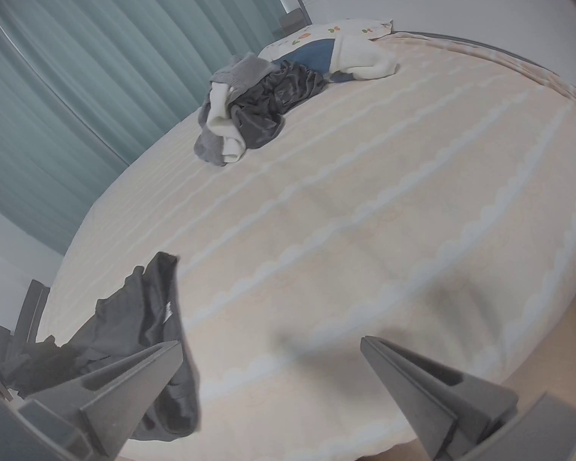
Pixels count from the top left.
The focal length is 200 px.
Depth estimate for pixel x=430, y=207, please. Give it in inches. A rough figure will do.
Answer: Approximately 6 in
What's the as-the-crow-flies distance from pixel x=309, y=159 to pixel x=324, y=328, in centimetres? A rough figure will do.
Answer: Approximately 20 cm
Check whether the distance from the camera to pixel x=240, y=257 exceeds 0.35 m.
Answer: Nope
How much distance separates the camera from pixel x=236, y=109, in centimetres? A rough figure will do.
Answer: Approximately 32 cm
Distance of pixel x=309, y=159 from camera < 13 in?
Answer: Yep
